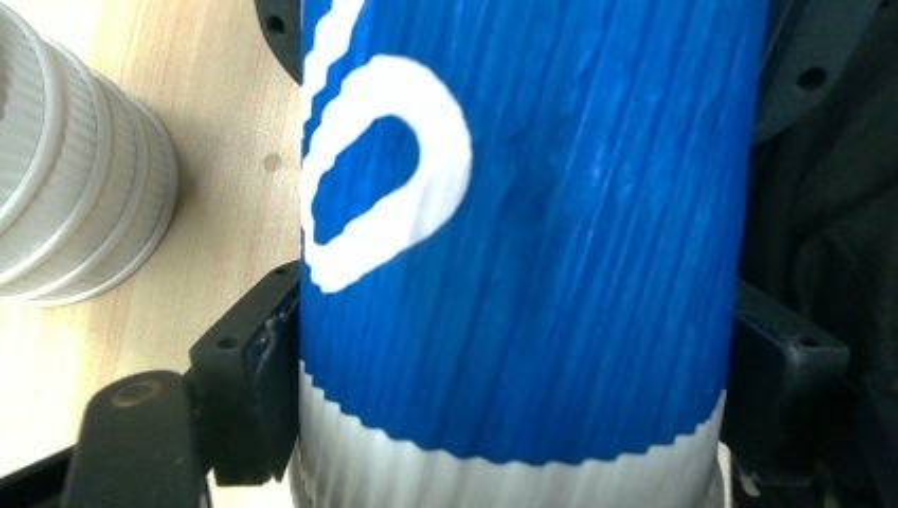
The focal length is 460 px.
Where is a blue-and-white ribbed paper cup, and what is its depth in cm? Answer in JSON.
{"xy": [528, 130], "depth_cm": 4.6}
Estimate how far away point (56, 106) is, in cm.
11.0
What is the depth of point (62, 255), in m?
0.125
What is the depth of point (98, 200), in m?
0.126
